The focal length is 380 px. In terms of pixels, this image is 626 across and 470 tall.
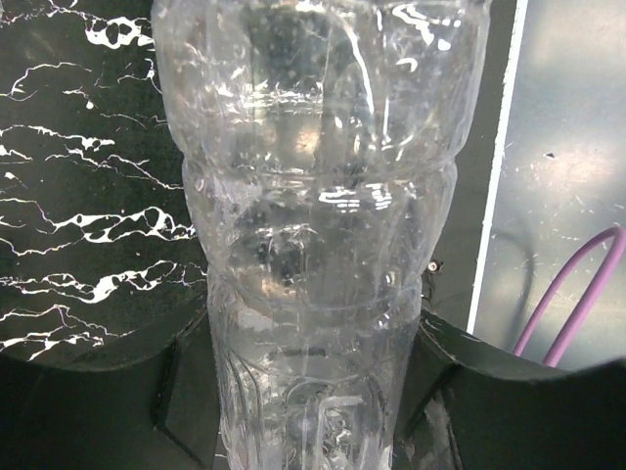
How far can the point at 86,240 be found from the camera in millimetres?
332

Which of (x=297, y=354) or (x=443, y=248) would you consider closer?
(x=297, y=354)

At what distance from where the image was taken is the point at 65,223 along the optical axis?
0.329 m

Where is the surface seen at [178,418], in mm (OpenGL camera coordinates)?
(-30, -39, -83)

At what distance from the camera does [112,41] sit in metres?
0.316

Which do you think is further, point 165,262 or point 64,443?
point 165,262

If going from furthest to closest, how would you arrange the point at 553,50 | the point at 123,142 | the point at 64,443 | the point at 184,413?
the point at 553,50, the point at 123,142, the point at 184,413, the point at 64,443

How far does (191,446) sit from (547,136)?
0.390 meters

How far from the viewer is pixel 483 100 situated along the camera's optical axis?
1.129 ft

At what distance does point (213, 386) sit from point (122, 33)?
1.072 ft

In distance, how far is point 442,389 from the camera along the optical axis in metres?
0.077

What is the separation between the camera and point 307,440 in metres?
0.099

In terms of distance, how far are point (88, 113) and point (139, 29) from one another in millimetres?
82

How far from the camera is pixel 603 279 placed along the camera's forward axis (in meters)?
0.376

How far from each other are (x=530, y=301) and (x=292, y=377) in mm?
354

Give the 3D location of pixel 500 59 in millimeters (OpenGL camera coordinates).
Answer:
(169, 162, -342)

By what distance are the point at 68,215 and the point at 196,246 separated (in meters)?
0.111

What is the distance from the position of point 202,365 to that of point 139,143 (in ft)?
0.932

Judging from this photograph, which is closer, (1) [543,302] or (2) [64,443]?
(2) [64,443]

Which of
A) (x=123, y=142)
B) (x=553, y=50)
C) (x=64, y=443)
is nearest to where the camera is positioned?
(x=64, y=443)

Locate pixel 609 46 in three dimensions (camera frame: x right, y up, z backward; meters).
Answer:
(0.273, 0.178, -0.350)

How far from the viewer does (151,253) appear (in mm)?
338

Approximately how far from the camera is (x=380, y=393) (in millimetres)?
99
